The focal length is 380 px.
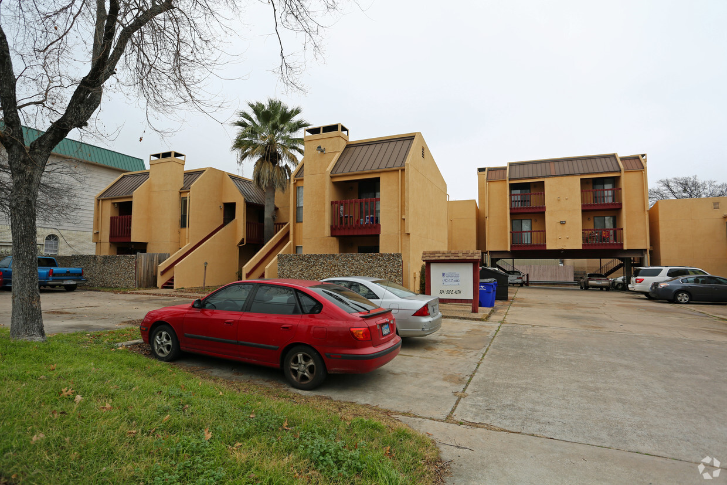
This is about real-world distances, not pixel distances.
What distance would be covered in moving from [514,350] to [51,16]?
31.5ft

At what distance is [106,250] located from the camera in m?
25.6

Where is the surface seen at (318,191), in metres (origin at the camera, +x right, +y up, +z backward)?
(-2.15, 2.45, -18.14)

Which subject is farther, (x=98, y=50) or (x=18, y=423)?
(x=98, y=50)

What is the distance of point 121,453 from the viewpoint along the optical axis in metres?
2.71

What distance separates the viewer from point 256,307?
562cm

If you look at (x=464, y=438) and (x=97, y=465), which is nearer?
(x=97, y=465)

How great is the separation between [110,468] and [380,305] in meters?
5.81

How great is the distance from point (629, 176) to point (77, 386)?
31501mm

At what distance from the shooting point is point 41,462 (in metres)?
2.48

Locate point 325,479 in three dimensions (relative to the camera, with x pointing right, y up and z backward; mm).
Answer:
(-275, -1722, -2750)

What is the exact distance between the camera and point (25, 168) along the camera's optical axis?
5.98 m

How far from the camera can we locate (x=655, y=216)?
26.8 meters

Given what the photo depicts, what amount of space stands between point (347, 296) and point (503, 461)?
123 inches

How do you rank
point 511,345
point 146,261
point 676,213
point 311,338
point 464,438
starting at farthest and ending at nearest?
point 676,213 > point 146,261 > point 511,345 > point 311,338 > point 464,438

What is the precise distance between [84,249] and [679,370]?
39115mm

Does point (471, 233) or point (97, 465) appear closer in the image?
point (97, 465)

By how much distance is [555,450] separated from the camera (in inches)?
141

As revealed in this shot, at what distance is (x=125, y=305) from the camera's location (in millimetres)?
13930

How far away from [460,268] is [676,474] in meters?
9.87

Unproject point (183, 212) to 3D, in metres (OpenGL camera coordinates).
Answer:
(-11.26, 1.90, -23.62)

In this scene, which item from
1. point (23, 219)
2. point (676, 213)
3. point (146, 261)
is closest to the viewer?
point (23, 219)

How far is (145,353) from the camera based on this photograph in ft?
21.7
